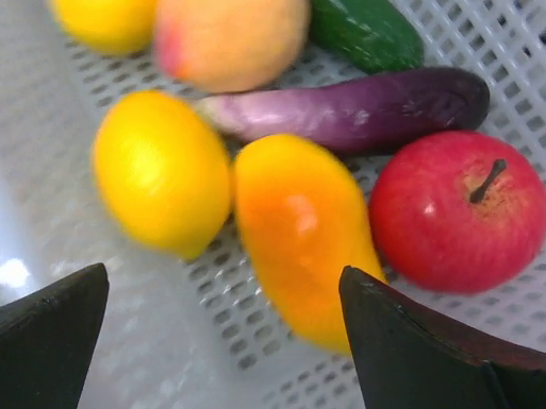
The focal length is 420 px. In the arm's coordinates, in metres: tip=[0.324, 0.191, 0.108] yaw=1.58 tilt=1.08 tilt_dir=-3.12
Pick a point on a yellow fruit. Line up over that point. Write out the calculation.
Yellow fruit: at (162, 171)
Where the gripper would land: (235, 291)
Offset right in the image ≈ -0.030 m
Offset up in the image ≈ 0.050 m
Image right, in the arm's axes = (cos(yaw), sin(yaw)) = (cos(1.58), sin(1.58)) = (-0.009, 1.000)
Image up, in the arm's axes = (-sin(yaw), cos(yaw)) = (-1.000, -0.009)
Move = offset right · image right + offset up · image up = -0.030 · (-0.009, 1.000) + 0.050 · (-1.000, -0.009) = (-0.050, -0.030) m
New position = tip + move = (0.324, 0.191) + (-0.050, -0.030) = (0.274, 0.161) m
Distance to move = √((-0.050)² + (-0.030)²) = 0.058 m
Lined up to begin with (within 0.02 m)? 0.058 ≥ 0.02, so no
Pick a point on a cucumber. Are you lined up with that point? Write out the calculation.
Cucumber: at (361, 22)
Where the gripper would land: (235, 291)
Offset right in the image ≈ 0.070 m
Offset up in the image ≈ 0.140 m
Image right, in the arm's axes = (cos(yaw), sin(yaw)) = (cos(1.58), sin(1.58)) = (-0.009, 1.000)
Image up, in the arm's axes = (-sin(yaw), cos(yaw)) = (-1.000, -0.009)
Move = offset right · image right + offset up · image up = 0.070 · (-0.009, 1.000) + 0.140 · (-1.000, -0.009) = (-0.141, 0.069) m
New position = tip + move = (0.324, 0.191) + (-0.141, 0.069) = (0.183, 0.260) m
Distance to move = √((-0.141)² + 0.069²) = 0.157 m
Lined up (within 0.02 m)? 0.157 ≥ 0.02, so no
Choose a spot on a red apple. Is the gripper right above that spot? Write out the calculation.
Red apple: at (462, 208)
Where the gripper would land: (235, 291)
Offset right in the image ≈ 0.101 m
Offset up in the image ≈ 0.032 m
Image right, in the arm's axes = (cos(yaw), sin(yaw)) = (cos(1.58), sin(1.58)) = (-0.009, 1.000)
Image up, in the arm's axes = (-sin(yaw), cos(yaw)) = (-1.000, -0.009)
Move = offset right · image right + offset up · image up = 0.101 · (-0.009, 1.000) + 0.032 · (-1.000, -0.009) = (-0.033, 0.101) m
New position = tip + move = (0.324, 0.191) + (-0.033, 0.101) = (0.291, 0.292) m
Distance to move = √((-0.033)² + 0.101²) = 0.106 m
Lined up (within 0.02 m)? 0.106 ≥ 0.02, so no
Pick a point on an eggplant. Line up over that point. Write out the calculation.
Eggplant: at (356, 113)
Where the gripper would land: (235, 291)
Offset right in the image ≈ 0.064 m
Offset up in the image ≈ 0.086 m
Image right, in the arm's axes = (cos(yaw), sin(yaw)) = (cos(1.58), sin(1.58)) = (-0.009, 1.000)
Image up, in the arm's axes = (-sin(yaw), cos(yaw)) = (-1.000, -0.009)
Move = offset right · image right + offset up · image up = 0.064 · (-0.009, 1.000) + 0.086 · (-1.000, -0.009) = (-0.087, 0.063) m
New position = tip + move = (0.324, 0.191) + (-0.087, 0.063) = (0.237, 0.254) m
Distance to move = √((-0.087)² + 0.063²) = 0.107 m
Lined up to begin with (within 0.02 m)? 0.107 ≥ 0.02, so no
